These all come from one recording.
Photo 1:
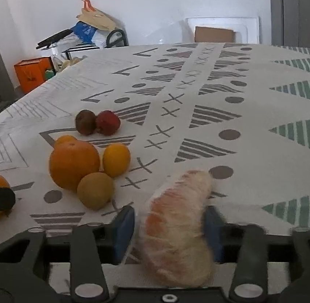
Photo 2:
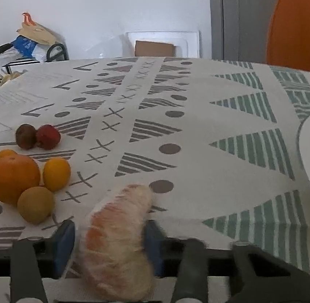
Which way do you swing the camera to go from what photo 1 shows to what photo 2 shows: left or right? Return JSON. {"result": "right"}
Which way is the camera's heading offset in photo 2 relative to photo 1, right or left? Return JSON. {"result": "right"}
